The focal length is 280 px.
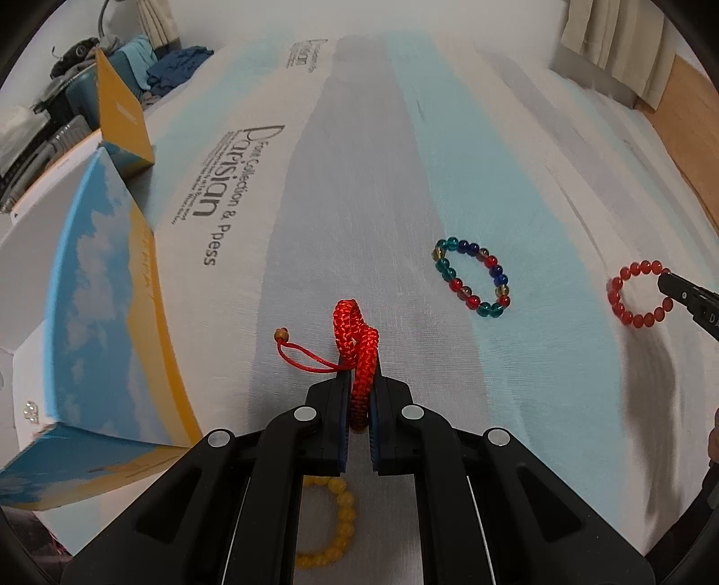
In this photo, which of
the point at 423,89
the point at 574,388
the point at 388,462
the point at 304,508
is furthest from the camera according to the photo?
the point at 423,89

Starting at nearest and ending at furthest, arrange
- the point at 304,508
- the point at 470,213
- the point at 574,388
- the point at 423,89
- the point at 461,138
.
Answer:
the point at 304,508 → the point at 574,388 → the point at 470,213 → the point at 461,138 → the point at 423,89

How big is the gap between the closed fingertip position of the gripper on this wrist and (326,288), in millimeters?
79

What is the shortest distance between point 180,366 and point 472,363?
0.668ft

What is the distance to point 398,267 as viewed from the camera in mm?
205

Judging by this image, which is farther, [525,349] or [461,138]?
[461,138]

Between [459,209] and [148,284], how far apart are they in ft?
0.93

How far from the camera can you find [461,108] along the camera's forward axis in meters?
0.38

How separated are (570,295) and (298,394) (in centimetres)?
23.7

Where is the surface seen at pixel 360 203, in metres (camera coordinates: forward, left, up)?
(0.242, -0.003, 0.083)

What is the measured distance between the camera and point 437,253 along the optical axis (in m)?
0.21

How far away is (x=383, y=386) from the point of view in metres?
0.09

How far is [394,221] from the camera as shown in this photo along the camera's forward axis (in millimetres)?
231

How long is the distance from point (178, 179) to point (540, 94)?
865mm

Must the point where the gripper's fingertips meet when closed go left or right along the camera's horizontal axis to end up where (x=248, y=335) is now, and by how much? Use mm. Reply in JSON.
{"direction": "left", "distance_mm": 73}

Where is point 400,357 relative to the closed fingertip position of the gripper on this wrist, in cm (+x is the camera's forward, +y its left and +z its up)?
(4.0, -2.8, -0.4)

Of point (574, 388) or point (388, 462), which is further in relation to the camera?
point (574, 388)

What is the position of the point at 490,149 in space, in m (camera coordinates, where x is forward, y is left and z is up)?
(0.309, -0.182, 0.199)

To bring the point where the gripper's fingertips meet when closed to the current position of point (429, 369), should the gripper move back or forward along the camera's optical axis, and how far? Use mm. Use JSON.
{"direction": "forward", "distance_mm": 36}

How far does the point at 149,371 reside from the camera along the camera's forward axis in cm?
12.3

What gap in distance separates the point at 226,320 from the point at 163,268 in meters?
0.10

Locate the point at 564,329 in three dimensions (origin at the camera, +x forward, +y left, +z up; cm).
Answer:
(17.8, -16.9, -2.7)

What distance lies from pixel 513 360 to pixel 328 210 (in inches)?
7.63

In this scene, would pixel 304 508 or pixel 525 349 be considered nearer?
pixel 304 508

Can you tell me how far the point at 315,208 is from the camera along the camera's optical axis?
0.24 m

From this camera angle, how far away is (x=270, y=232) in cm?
22.4

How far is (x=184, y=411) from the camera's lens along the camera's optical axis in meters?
0.14
